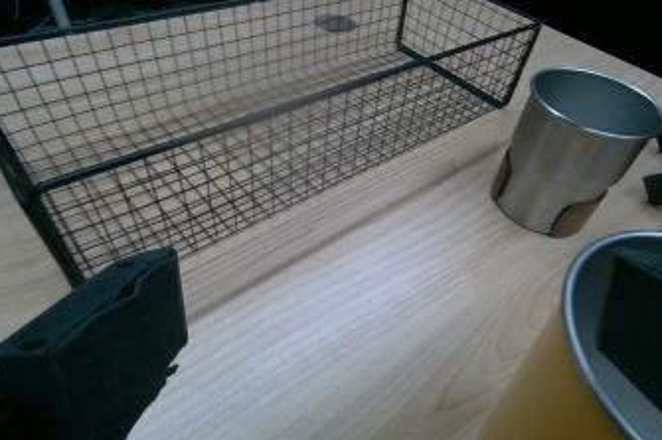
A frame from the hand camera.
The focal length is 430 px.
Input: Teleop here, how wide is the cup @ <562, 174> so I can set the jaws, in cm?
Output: Roughly 6.6cm
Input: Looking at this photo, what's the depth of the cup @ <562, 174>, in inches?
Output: Roughly 10.0in
